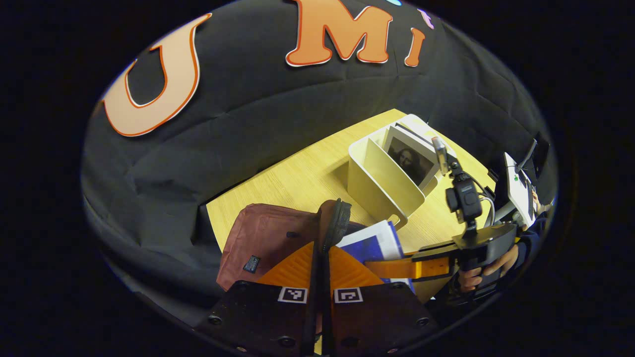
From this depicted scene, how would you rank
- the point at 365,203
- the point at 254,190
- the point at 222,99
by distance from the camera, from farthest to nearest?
1. the point at 254,190
2. the point at 365,203
3. the point at 222,99

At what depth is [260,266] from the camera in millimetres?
302

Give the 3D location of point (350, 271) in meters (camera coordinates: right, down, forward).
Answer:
(0.024, 0.070, 0.091)

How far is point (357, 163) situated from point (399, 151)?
4.90 inches

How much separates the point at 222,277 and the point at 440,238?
0.64m

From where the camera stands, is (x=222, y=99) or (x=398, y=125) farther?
(x=398, y=125)

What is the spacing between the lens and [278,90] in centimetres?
31.5

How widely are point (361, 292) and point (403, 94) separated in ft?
3.18

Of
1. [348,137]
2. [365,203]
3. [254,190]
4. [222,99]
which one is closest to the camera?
[222,99]

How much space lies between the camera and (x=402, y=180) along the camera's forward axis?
1.244 ft

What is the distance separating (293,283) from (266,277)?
0.02 m

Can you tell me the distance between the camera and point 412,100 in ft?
2.51

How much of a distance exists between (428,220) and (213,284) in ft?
2.60

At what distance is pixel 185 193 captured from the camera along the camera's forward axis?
0.40 metres

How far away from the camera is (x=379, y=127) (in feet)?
2.32

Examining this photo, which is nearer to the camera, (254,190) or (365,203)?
(365,203)

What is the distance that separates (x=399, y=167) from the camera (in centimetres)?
36.1

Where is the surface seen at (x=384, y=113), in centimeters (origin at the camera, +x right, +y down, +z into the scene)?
(39.1, -44.3, 77.6)

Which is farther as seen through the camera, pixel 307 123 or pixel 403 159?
pixel 307 123

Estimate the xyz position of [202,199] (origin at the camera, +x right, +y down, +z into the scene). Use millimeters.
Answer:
(-426, 79, 481)

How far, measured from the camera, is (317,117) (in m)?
0.50

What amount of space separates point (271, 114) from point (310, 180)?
288 millimetres

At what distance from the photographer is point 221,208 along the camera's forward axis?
510 millimetres
